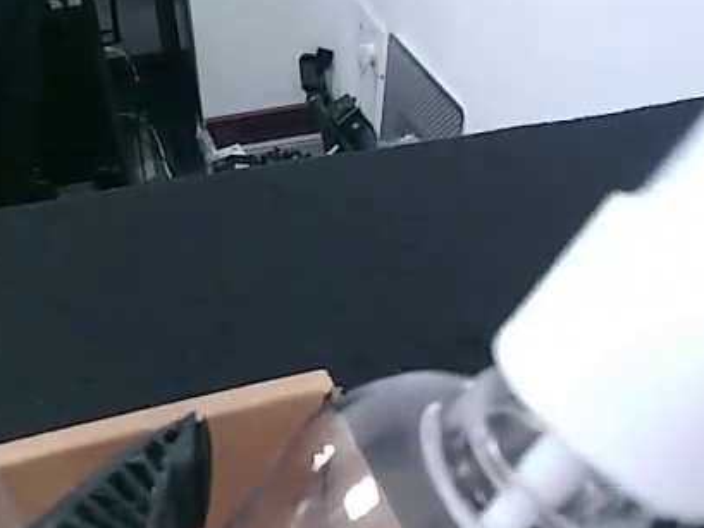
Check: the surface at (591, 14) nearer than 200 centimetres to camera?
Yes

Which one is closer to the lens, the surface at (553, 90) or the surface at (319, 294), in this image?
The surface at (319, 294)

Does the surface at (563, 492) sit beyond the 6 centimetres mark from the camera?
Yes

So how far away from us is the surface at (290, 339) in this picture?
23.6 centimetres

